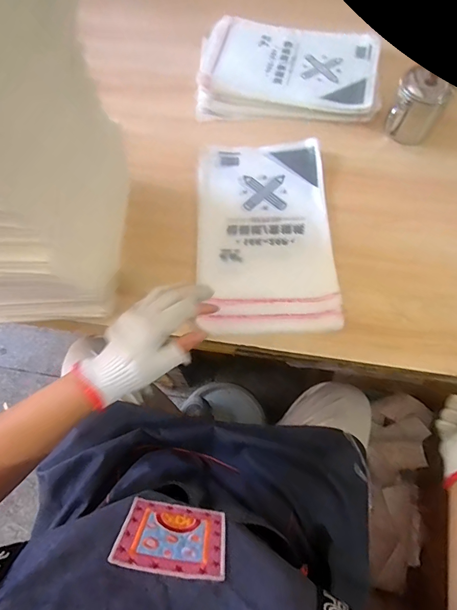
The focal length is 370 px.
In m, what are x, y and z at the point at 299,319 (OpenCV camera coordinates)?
(0.103, 0.020, 0.545)

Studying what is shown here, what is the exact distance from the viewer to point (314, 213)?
0.61 m

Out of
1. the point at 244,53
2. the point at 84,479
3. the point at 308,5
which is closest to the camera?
the point at 84,479

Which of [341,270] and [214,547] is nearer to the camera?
[214,547]

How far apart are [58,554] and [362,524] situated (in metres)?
0.44

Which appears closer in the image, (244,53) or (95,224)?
(95,224)

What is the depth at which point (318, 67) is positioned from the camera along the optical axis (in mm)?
701

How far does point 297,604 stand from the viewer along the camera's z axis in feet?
0.81

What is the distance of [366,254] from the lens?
0.59 m

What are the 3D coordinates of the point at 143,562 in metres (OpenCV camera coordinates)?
(-0.059, 0.179, 0.261)

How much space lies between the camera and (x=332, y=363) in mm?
535

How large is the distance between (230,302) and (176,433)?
0.23m

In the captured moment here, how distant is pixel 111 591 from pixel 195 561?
6.3 cm

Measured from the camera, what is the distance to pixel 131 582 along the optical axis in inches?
9.58

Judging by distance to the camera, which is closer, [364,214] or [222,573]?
[222,573]

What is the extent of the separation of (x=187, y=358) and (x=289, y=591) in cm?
22.2

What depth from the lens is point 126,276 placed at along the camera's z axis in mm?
582

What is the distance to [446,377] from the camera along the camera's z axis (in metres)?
0.50

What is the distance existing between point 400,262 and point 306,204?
0.17 m

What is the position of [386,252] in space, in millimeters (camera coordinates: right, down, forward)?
(252, -83, 596)

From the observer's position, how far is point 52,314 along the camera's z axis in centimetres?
52.4

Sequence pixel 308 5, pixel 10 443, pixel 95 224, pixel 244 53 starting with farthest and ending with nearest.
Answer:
pixel 308 5
pixel 244 53
pixel 95 224
pixel 10 443

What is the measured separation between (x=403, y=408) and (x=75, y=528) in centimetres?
108.7
